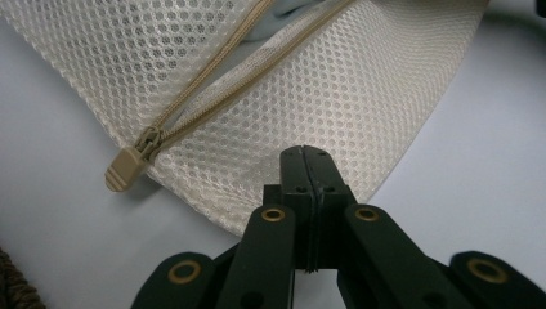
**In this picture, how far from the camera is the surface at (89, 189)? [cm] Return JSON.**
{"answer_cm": 10.8}

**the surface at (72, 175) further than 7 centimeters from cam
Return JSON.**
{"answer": true}

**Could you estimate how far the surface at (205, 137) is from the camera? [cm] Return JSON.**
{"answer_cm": 11.8}

